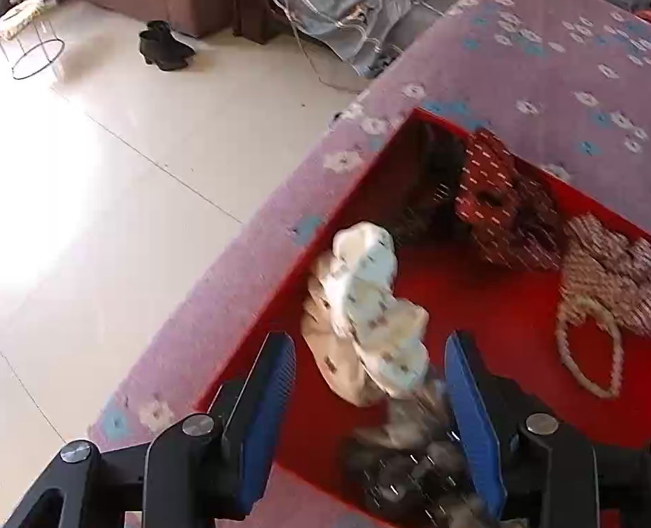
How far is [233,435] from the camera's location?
0.257 feet

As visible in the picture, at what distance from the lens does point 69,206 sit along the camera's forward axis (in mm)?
1265

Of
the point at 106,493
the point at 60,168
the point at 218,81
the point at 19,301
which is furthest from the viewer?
the point at 218,81

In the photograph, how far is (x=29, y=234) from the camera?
3.979ft

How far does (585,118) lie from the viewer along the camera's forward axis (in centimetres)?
33.9

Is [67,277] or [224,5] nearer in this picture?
[67,277]

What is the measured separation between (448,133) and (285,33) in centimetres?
159.6

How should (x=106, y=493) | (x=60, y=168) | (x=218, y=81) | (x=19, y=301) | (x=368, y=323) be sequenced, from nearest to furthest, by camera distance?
(x=106, y=493) → (x=368, y=323) → (x=19, y=301) → (x=60, y=168) → (x=218, y=81)

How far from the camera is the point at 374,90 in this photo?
346mm

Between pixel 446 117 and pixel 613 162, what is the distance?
162 mm

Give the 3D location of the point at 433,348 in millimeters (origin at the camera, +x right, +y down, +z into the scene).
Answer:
(61, 49, 237)

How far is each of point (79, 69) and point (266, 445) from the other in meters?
2.15

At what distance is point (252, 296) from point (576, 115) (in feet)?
1.10

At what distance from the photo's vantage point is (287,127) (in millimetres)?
1381

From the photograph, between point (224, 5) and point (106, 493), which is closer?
point (106, 493)

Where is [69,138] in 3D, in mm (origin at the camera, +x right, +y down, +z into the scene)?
(-1019, -466, 1416)

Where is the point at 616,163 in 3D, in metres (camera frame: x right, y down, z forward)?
(0.260, -0.087, 0.313)

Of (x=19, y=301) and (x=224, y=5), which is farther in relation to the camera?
(x=224, y=5)

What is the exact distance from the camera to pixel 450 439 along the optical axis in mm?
176

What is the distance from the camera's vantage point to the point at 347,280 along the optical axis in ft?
0.59

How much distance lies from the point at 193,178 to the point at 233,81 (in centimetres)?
47.5

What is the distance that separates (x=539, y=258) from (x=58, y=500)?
0.26m

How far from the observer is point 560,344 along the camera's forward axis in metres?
0.23
